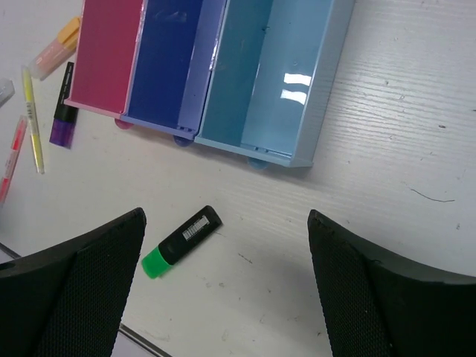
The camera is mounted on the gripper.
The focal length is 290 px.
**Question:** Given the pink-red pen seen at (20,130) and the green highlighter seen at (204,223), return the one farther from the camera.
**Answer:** the pink-red pen

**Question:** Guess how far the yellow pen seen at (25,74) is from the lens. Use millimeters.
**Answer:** roughly 411 mm

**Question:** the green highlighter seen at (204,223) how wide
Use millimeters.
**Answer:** roughly 26 mm

